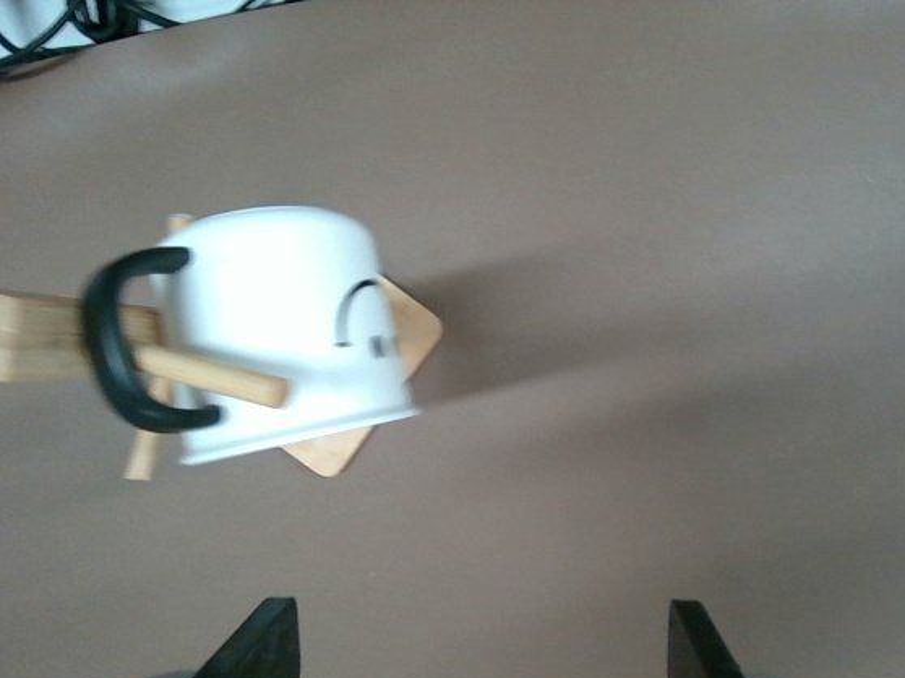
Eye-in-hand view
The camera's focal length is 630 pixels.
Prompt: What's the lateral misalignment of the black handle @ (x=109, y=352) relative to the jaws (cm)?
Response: 12.1 centimetres left

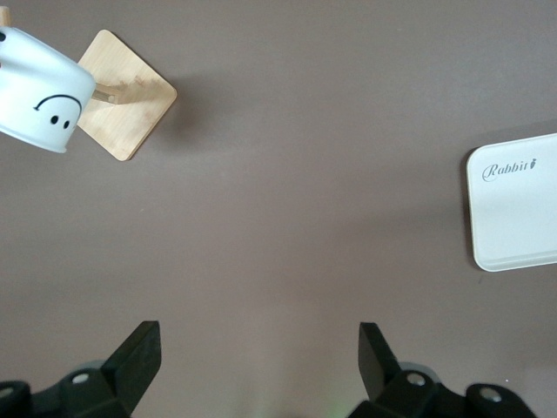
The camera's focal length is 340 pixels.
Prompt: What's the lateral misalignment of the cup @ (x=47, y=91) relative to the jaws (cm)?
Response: 20.9 centimetres left

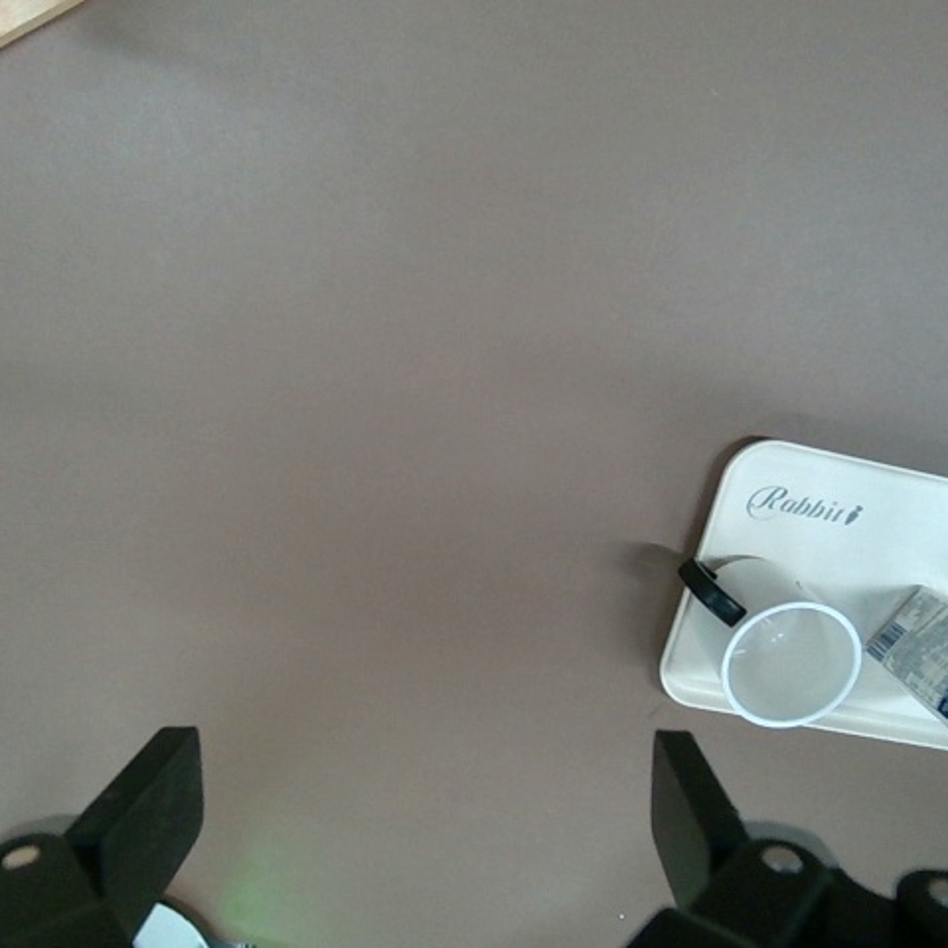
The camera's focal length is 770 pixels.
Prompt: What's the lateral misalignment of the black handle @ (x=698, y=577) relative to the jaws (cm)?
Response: 16.3 centimetres right

